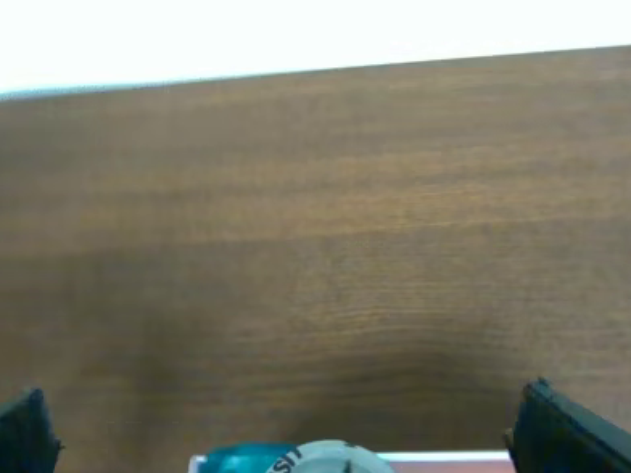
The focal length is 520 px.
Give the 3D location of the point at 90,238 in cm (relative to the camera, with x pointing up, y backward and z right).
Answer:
(-0.2, -33.6, -14.8)

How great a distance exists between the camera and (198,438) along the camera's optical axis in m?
0.269

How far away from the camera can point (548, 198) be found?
0.339m

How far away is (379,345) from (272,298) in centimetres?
6.7

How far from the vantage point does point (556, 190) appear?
342 mm

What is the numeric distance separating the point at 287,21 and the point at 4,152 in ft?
0.763

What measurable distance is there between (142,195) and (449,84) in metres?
0.238

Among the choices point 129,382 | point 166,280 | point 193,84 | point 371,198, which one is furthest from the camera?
point 193,84

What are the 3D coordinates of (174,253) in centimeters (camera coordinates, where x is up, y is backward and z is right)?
(-1.1, -32.7, -9.0)

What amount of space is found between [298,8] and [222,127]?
98 millimetres

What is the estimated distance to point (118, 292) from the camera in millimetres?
315

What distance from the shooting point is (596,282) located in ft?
1.010

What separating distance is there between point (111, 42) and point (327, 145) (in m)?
0.176

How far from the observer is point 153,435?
10.67 inches

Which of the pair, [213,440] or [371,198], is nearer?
[213,440]

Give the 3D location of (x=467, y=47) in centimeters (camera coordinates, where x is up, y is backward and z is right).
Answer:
(14.3, -39.8, 11.4)

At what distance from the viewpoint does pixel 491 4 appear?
1.203ft

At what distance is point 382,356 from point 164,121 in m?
0.234

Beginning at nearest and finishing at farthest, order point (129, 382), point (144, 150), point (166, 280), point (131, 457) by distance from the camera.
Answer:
point (131, 457) < point (129, 382) < point (166, 280) < point (144, 150)

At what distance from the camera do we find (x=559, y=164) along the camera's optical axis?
35.3 centimetres

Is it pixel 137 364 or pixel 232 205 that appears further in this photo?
pixel 232 205

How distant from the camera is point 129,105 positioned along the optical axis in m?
0.396
